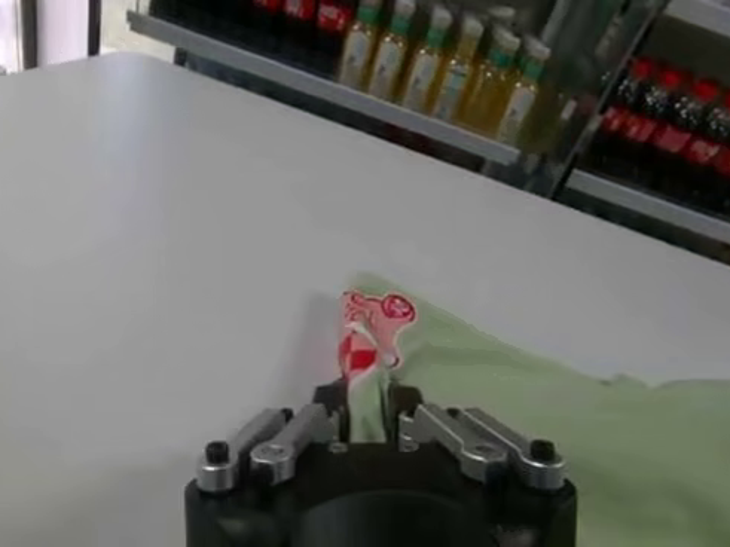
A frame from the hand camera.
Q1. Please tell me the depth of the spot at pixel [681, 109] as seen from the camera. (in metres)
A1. 0.744 metres.

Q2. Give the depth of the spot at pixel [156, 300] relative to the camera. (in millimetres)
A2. 224 millimetres.

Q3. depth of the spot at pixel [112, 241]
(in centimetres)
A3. 24.5 centimetres.

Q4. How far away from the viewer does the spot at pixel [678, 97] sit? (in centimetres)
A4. 74.3 centimetres.

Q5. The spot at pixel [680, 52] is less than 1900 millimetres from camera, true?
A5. Yes.

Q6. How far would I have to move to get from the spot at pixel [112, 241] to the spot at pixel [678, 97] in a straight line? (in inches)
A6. 31.7 inches.

